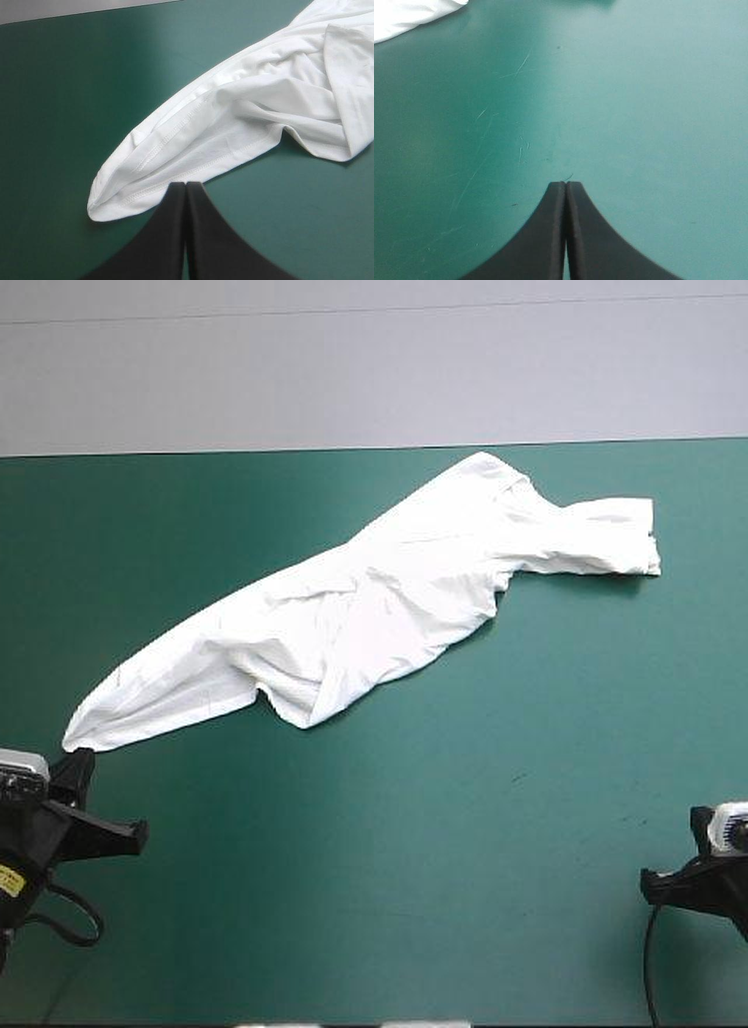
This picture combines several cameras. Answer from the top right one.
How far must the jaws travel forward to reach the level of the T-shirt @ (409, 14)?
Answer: about 261 mm
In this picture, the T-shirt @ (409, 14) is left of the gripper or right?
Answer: left
